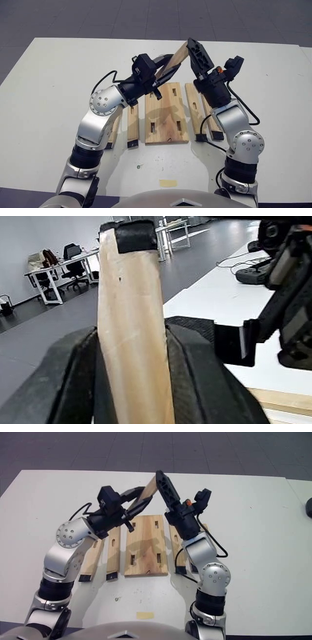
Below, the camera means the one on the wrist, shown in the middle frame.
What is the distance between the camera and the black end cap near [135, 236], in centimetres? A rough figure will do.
Around 10cm
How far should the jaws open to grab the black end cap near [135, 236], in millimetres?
Around 17mm
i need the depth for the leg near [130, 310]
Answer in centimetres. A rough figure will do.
Around 10cm
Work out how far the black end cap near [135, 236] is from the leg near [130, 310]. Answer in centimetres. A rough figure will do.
Around 3cm
